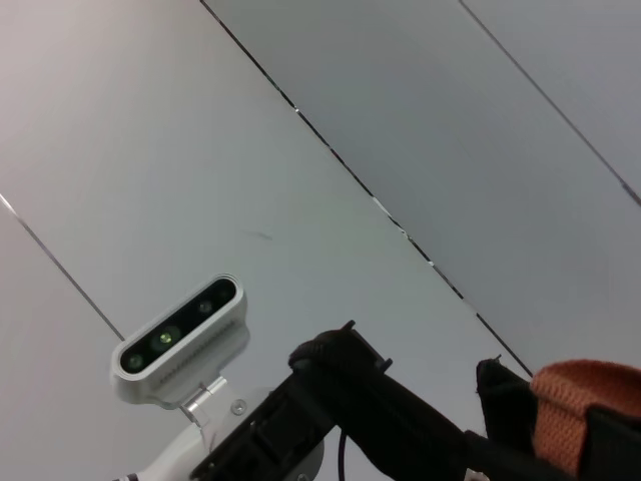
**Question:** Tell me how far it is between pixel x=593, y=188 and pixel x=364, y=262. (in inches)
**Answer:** About 15.7 inches.

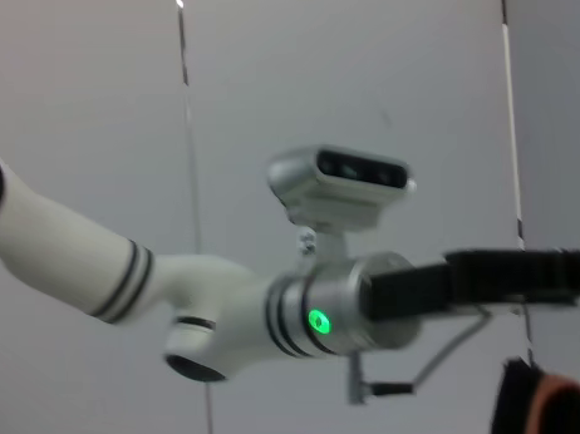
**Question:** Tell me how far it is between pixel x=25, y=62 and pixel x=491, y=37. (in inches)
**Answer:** About 22.6 inches.

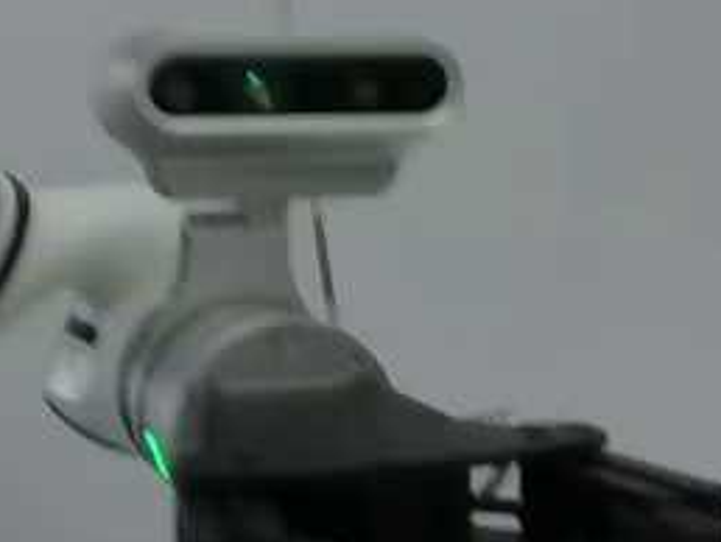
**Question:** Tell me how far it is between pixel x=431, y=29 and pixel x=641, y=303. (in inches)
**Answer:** About 7.2 inches.

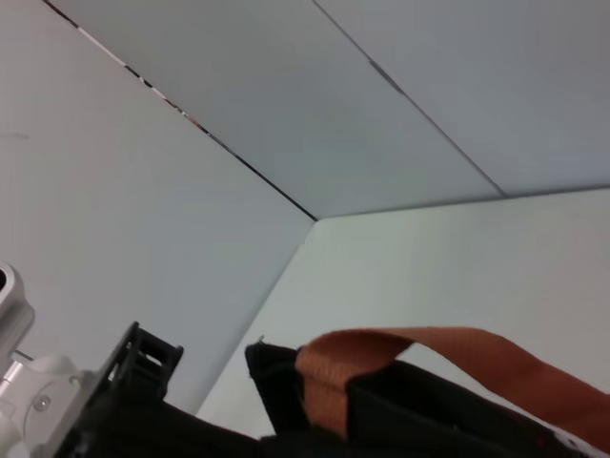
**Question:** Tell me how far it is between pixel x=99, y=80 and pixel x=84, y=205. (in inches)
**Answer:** About 7.2 inches.

